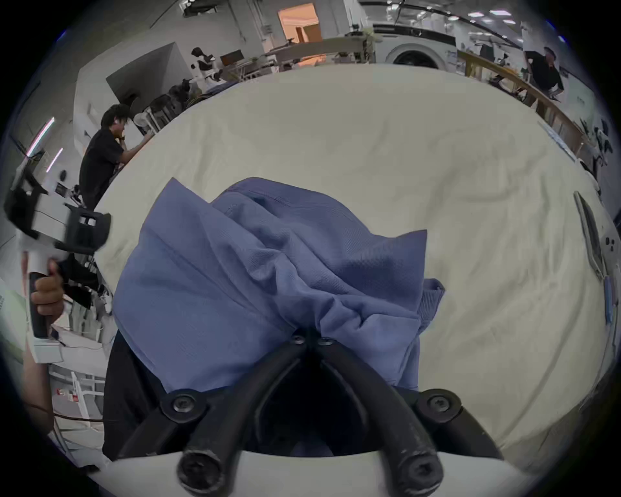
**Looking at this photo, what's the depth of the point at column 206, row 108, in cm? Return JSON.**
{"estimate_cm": 49.7}

